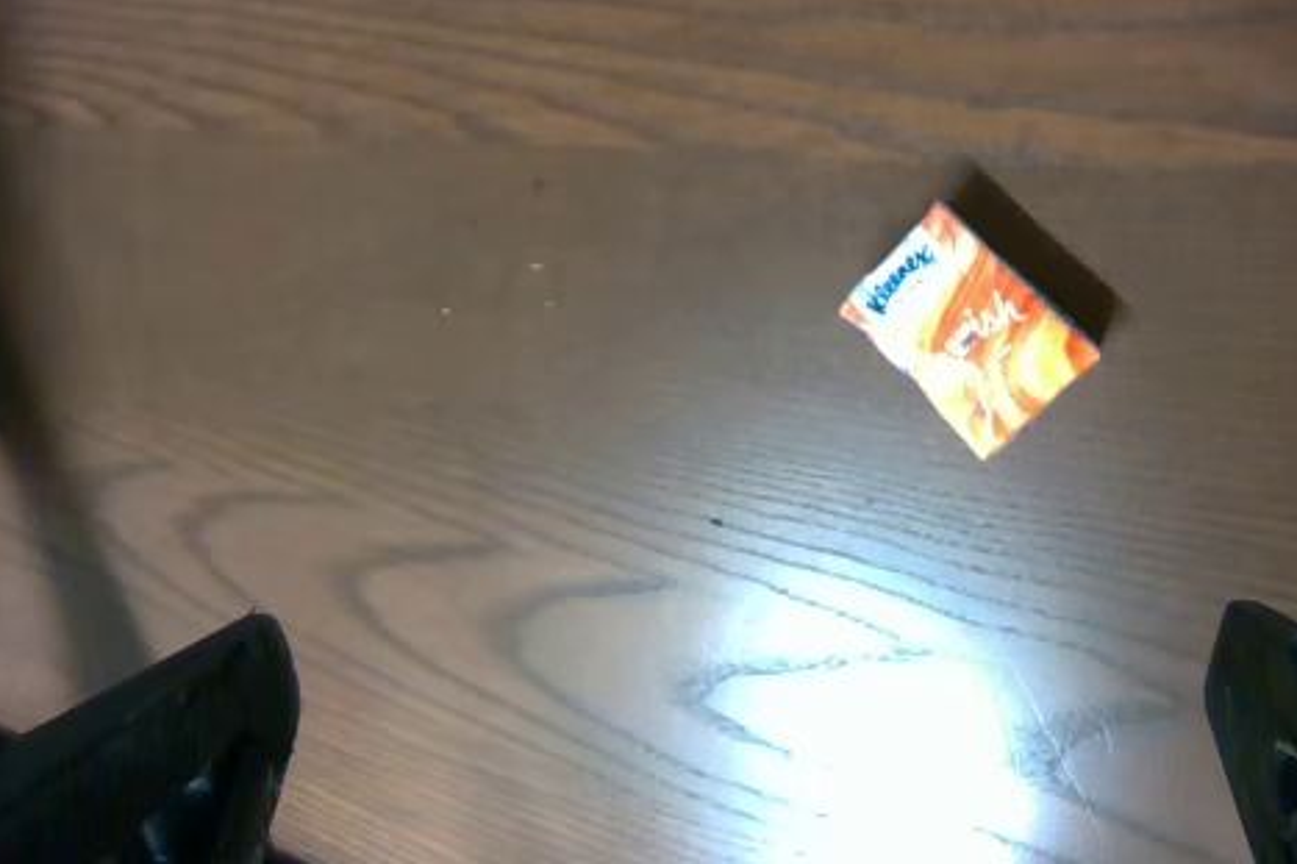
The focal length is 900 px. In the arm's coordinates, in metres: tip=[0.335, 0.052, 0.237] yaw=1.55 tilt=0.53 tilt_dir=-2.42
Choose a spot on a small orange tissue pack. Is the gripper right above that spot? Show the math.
Small orange tissue pack: pixel (951, 312)
Where the gripper would land: (981, 439)
Gap right in the image ≈ -0.009 m
Gap up in the image ≈ 0.041 m
Image right, in the arm's axes = (cos(yaw), sin(yaw)) = (cos(1.55), sin(1.55)) = (0.021, 1.000)
Image up, in the arm's axes = (-sin(yaw), cos(yaw)) = (-1.000, 0.021)
Move = gap right × image right + gap up × image up = -0.009 × (0.021, 1.000) + 0.041 × (-1.000, 0.021) = (-0.041, -0.008) m
Goal = tip + move = (0.335, 0.052) + (-0.041, -0.008) = (0.294, 0.044) m
Length of the move = √((-0.041)² + (-0.008)²) = 0.042 m
Lined up (within 0.02 m)? 0.042 ≥ 0.02, so no
